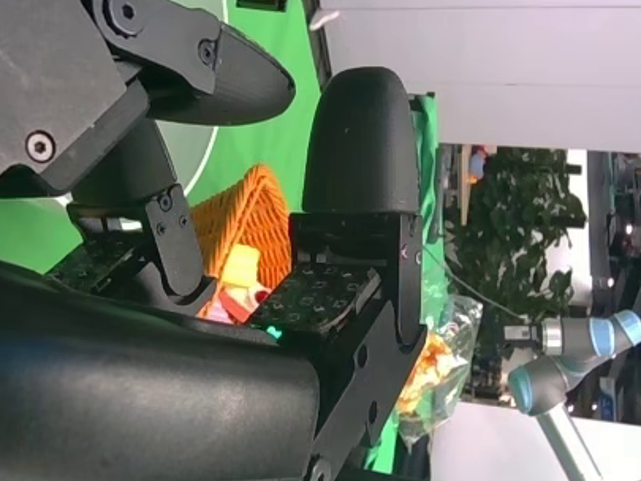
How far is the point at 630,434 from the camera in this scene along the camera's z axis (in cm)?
175.2

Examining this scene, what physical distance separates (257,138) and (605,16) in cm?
213.2

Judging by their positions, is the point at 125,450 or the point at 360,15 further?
the point at 360,15

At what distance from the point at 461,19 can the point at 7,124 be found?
2.62m

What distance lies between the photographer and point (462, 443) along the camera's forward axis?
6.221ft

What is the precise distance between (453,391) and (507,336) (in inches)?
8.33

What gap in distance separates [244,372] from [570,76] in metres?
2.77

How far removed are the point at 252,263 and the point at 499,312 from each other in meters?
0.92

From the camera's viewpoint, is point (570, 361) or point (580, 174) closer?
point (570, 361)

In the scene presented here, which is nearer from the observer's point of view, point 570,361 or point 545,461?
point 570,361

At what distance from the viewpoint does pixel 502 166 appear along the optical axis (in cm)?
441.4

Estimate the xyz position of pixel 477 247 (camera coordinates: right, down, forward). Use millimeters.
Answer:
(1123, 51, 4407)

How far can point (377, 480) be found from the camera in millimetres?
884

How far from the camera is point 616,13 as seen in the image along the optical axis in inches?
89.14

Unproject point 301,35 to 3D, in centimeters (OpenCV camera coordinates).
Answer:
(-2.3, -25.3, 75.5)

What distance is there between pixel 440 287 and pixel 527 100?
1.85 m

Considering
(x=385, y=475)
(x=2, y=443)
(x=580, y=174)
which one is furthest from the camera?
(x=580, y=174)

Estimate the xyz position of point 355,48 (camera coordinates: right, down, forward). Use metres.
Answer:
(0.156, -0.860, 2.732)

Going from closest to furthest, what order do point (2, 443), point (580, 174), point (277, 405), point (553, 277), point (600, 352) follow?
point (2, 443)
point (277, 405)
point (600, 352)
point (553, 277)
point (580, 174)

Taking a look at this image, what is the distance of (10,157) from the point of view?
9.2 cm

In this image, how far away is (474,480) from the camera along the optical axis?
6.012 ft

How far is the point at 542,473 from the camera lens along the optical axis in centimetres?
179.9

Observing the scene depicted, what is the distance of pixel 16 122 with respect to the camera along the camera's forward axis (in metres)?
0.09
